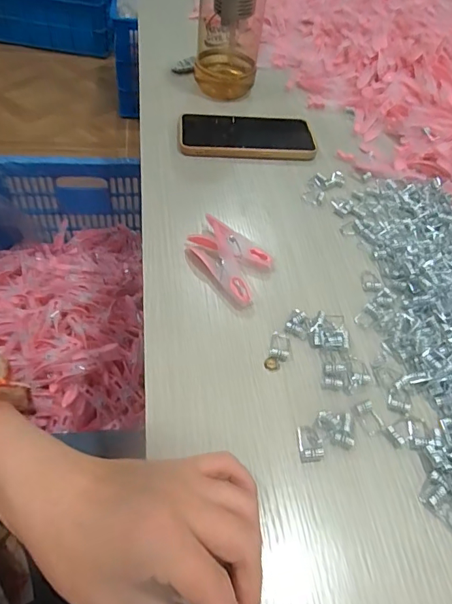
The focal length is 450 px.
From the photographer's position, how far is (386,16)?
0.697 m

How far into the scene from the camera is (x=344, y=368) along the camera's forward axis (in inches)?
13.70

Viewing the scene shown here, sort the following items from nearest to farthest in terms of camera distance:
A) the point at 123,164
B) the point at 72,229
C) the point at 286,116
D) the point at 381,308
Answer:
1. the point at 381,308
2. the point at 286,116
3. the point at 123,164
4. the point at 72,229

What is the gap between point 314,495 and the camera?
29.9 cm

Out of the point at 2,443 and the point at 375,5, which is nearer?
the point at 2,443

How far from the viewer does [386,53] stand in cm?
64.7

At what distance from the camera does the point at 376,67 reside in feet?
2.055

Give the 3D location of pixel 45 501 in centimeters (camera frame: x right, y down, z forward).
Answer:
(-9.2, 10.0, 24.0)

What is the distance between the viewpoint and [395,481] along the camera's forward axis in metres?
0.307

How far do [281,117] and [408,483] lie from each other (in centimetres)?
42.7

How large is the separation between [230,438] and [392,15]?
2.369 ft

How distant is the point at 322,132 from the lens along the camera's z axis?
55.0 cm

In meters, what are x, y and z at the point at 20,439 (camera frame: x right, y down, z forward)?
(-0.120, 0.079, 0.272)

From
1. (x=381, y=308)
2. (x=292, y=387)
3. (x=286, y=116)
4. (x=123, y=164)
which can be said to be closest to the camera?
(x=292, y=387)

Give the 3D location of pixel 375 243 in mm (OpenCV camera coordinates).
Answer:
(145, -58, 437)

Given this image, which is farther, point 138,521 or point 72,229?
point 72,229

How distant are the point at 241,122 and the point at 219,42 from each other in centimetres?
9.5

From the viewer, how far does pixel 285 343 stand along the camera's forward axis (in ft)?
1.193

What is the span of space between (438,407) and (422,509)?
0.245 feet

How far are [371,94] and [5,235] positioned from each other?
868 mm

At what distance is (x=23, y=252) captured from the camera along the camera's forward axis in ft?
3.331

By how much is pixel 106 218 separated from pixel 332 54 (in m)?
0.669

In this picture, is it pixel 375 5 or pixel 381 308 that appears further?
pixel 375 5
